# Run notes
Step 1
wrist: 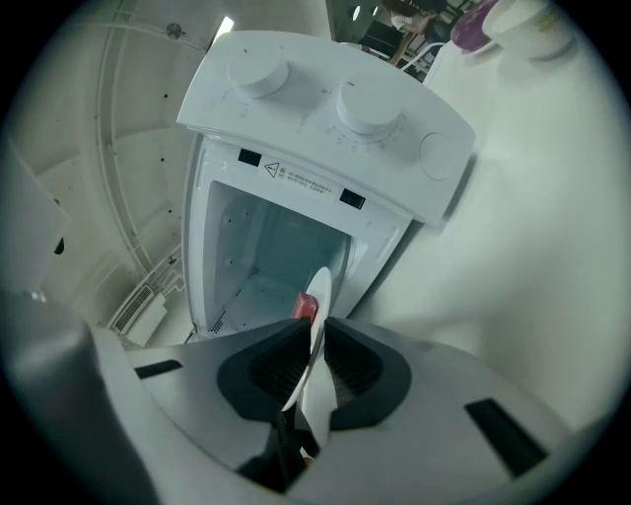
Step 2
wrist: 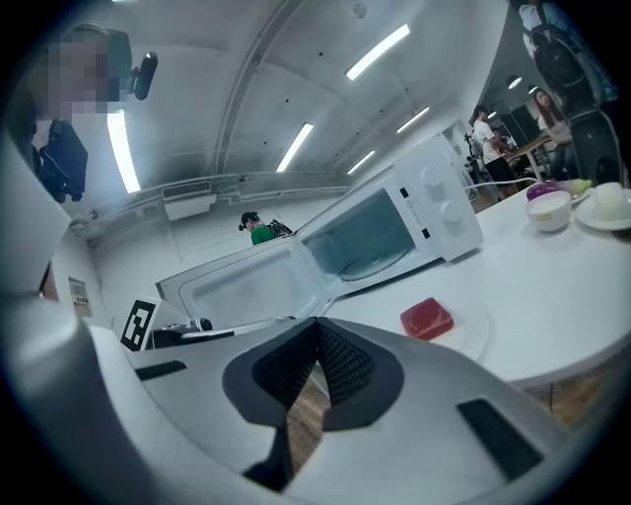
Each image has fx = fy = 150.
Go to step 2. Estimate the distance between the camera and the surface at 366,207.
Approx. 56.7 cm.
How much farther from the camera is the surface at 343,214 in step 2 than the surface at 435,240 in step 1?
26.1 cm.
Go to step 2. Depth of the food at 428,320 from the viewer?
Approx. 15.5 cm.
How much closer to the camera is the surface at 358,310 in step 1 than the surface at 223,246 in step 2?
275.9 cm.
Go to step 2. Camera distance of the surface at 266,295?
Approx. 32.2 cm.
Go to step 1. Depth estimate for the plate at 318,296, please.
Approx. 14.5 cm.
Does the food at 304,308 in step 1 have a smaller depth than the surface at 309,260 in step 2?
Yes.
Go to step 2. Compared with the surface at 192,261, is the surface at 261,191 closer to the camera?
No.
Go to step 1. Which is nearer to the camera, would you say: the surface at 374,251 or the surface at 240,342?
The surface at 240,342.
